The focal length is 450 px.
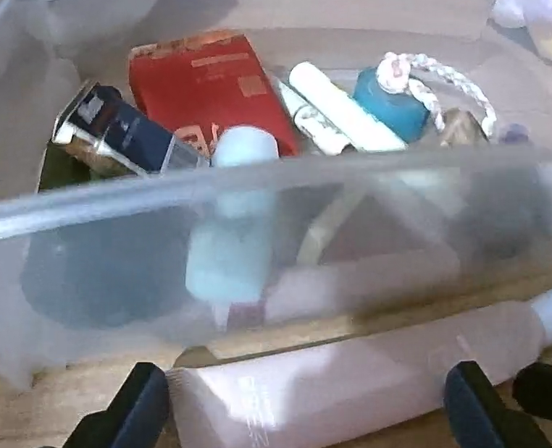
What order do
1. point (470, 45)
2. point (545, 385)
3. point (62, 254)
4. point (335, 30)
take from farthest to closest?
point (470, 45) > point (335, 30) > point (545, 385) > point (62, 254)

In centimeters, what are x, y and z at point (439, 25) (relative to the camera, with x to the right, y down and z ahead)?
(9.4, -11.9, 23.2)

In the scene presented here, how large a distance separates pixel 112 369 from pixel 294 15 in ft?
0.61

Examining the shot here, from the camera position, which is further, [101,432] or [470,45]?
[470,45]

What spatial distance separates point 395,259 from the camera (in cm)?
11.6

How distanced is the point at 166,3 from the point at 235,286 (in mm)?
154

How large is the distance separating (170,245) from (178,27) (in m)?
0.16

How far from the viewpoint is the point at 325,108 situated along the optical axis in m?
0.19

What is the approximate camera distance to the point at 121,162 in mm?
111

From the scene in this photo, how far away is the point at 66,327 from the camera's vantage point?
10.1cm

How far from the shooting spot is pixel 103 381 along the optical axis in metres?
0.12

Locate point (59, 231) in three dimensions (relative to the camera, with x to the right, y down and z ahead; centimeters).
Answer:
(-3.8, 0.1, 7.1)

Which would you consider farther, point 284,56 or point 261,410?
point 284,56

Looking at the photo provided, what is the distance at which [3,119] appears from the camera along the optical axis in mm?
118

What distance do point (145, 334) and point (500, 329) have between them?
0.11 meters

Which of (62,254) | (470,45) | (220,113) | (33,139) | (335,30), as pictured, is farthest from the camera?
(470,45)

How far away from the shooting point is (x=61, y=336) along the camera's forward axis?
10.4 centimetres

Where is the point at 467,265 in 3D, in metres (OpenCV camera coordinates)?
(0.062, 0.013, 0.135)

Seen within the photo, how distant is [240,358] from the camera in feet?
0.44

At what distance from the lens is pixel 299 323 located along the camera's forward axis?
137 millimetres

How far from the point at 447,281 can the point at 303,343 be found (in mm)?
53

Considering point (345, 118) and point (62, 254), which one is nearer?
point (62, 254)

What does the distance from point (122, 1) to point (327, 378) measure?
185 mm
